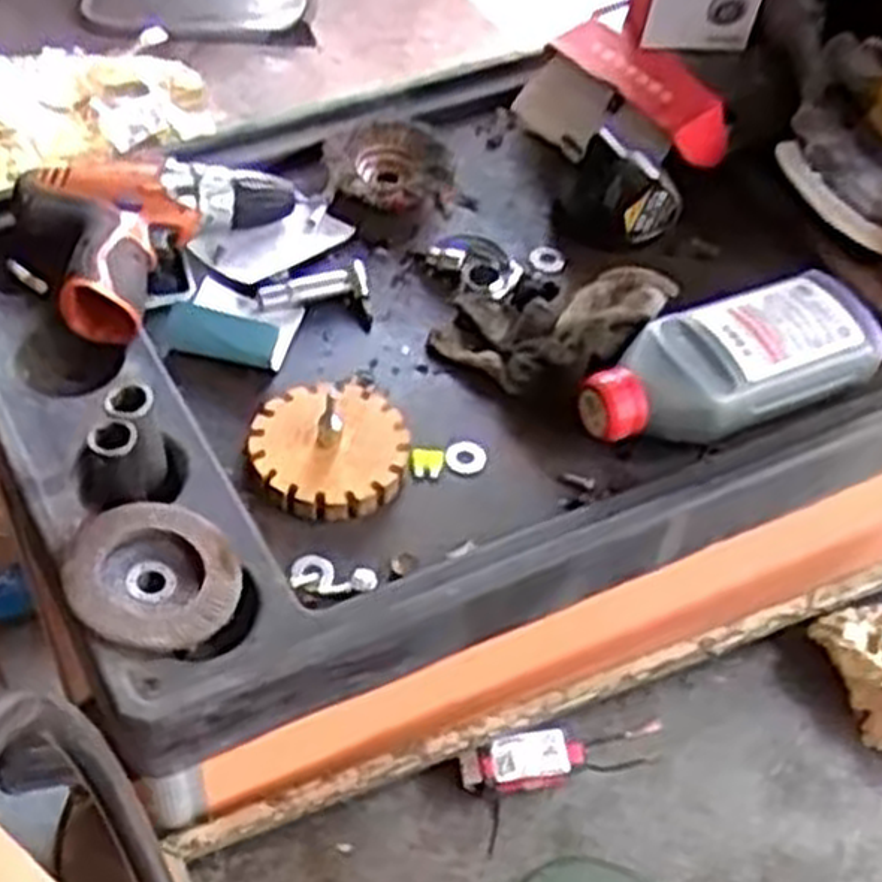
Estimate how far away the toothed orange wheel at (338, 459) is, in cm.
66.5
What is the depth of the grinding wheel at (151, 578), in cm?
60.2
